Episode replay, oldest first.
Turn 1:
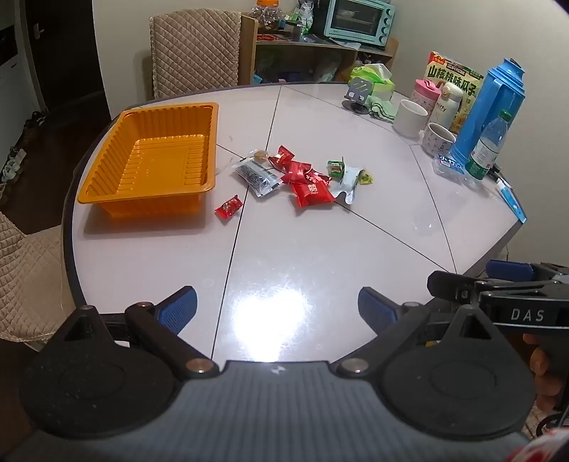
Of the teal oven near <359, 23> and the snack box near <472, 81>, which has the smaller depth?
The snack box.
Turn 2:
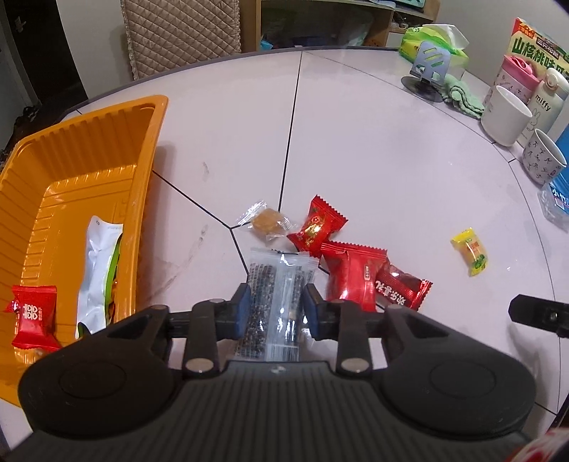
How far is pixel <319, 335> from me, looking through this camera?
10.2 centimeters.
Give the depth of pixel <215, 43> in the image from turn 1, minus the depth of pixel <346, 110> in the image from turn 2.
71.3 centimeters.
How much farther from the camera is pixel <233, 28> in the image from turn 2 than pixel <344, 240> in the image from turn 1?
38.4 centimeters.
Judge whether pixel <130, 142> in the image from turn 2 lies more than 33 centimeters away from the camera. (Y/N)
N.
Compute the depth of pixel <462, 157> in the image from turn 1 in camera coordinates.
61.2 centimeters.
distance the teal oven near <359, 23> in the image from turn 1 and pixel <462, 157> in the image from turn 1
109.7 centimeters.
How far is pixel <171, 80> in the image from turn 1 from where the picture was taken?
108.7 centimeters.
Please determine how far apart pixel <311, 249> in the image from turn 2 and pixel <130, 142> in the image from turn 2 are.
21.3 centimeters.
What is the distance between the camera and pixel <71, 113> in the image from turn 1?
193.5 centimeters.
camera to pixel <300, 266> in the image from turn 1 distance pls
37.3 centimeters.
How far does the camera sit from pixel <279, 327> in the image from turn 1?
31.4 centimeters.
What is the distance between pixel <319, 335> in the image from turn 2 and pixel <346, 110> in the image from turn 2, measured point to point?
31.4 centimeters.
